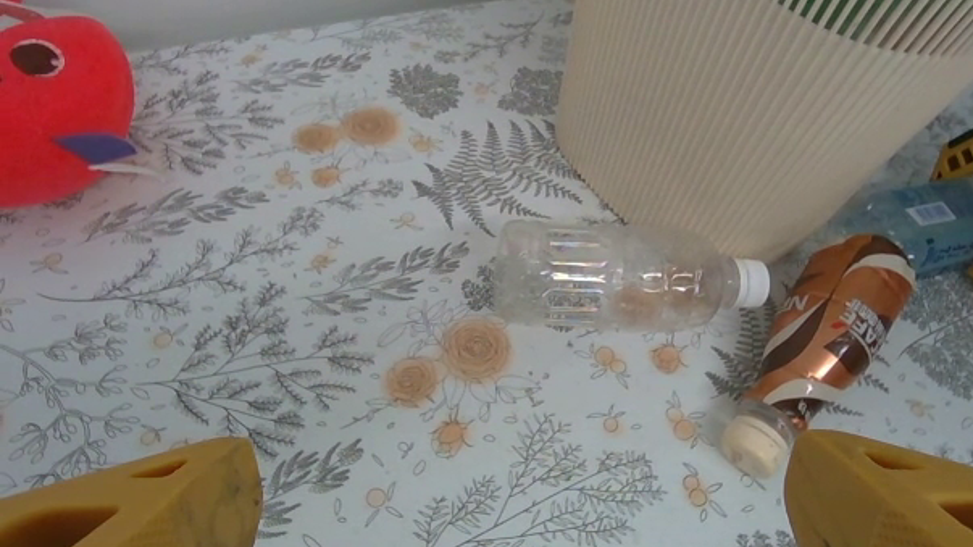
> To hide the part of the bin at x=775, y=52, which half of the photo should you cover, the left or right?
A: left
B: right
B
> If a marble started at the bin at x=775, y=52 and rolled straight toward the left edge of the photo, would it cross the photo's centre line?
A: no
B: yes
B
